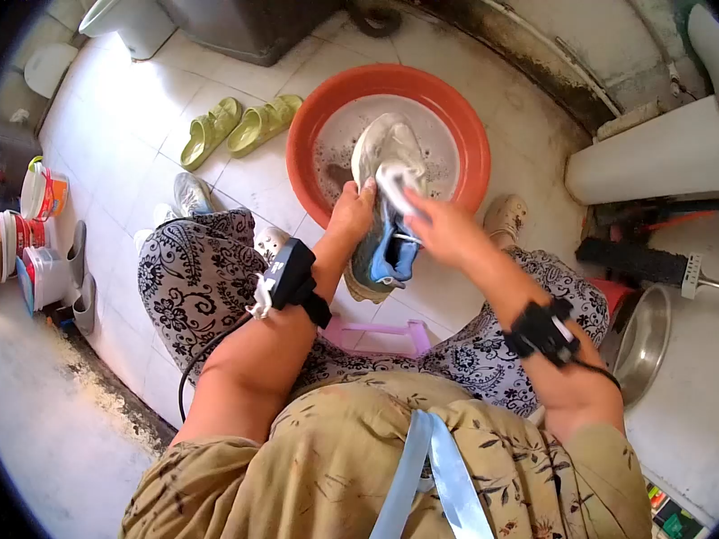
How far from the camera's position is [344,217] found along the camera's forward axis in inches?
13.81

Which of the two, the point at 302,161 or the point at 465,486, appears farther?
the point at 302,161

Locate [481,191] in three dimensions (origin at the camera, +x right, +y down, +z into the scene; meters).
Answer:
(0.276, -0.178, 0.571)

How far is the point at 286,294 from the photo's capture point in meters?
0.26

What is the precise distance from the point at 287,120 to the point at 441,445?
780 millimetres

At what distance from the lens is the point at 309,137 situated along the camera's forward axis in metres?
0.59

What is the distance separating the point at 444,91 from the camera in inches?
21.63

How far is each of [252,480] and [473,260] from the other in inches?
10.89

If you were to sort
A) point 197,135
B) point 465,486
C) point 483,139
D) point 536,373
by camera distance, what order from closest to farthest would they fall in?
point 465,486 → point 536,373 → point 483,139 → point 197,135

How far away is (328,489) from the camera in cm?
13.0

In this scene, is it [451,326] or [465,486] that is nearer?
[465,486]

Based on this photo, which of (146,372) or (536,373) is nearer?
(536,373)

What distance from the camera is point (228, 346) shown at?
240 mm

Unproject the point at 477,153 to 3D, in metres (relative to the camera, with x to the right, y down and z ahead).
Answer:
(0.280, -0.279, 0.578)

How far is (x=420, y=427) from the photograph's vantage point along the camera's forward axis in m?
0.19

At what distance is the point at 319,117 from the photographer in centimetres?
58.3

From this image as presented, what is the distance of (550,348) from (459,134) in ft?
1.94

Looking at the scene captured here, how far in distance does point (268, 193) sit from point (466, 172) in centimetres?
52.8

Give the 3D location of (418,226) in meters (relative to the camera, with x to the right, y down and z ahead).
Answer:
(0.072, -0.053, 0.329)

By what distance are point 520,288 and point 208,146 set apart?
0.82m

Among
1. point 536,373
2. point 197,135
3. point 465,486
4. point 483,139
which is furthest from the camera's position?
point 197,135

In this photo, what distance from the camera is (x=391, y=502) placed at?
0.13m

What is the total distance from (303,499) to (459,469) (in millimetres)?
112
